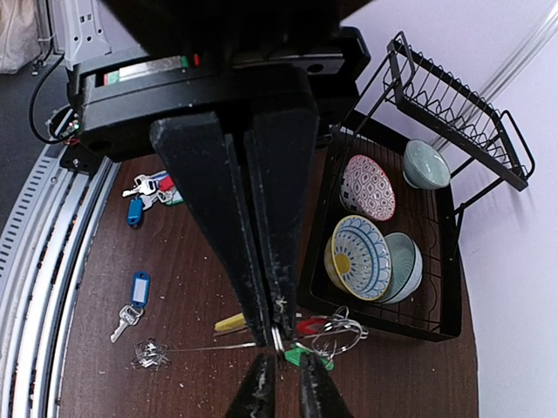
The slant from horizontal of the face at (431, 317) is 8°.
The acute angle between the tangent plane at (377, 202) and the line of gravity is 79°.
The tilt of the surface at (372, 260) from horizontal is 47°.
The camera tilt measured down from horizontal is 56°.
